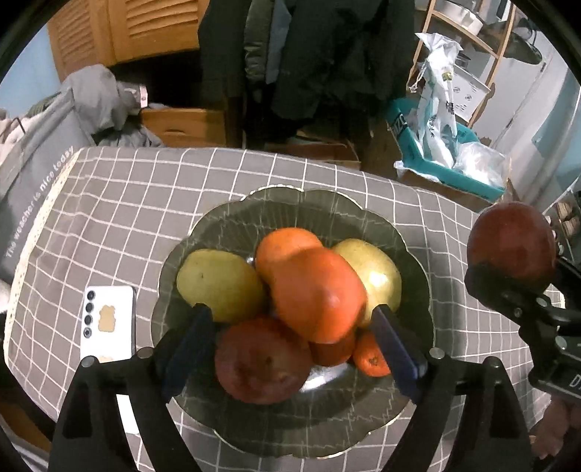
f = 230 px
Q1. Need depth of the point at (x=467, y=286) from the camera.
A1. 9 centimetres

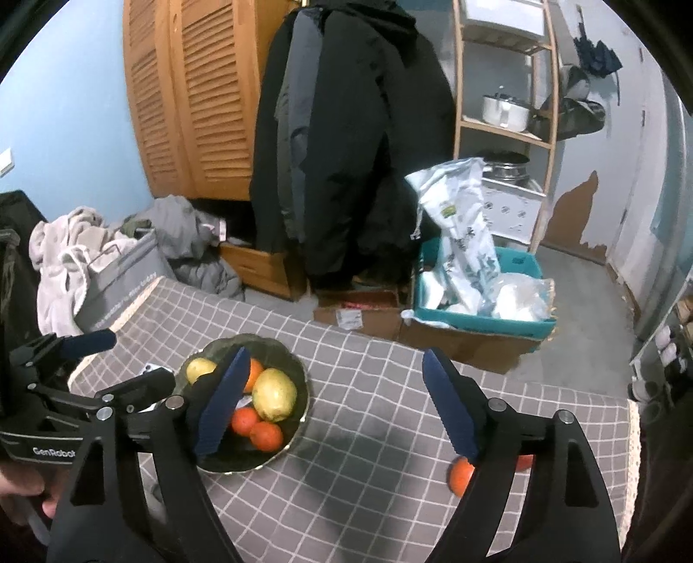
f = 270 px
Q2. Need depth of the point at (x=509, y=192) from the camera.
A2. 59 centimetres

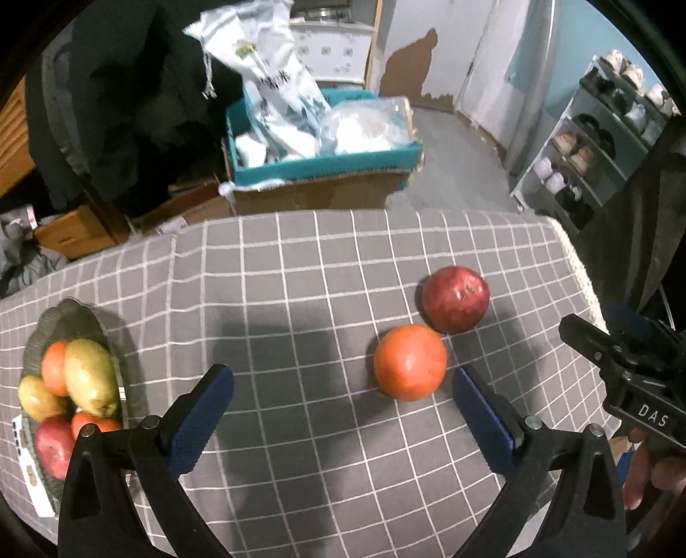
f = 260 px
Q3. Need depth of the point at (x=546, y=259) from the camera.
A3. 32 centimetres

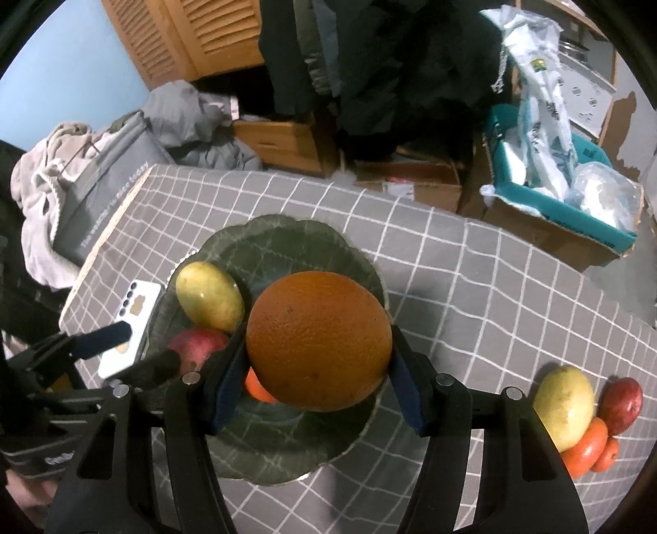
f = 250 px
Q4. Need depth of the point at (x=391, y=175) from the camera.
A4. 62 centimetres

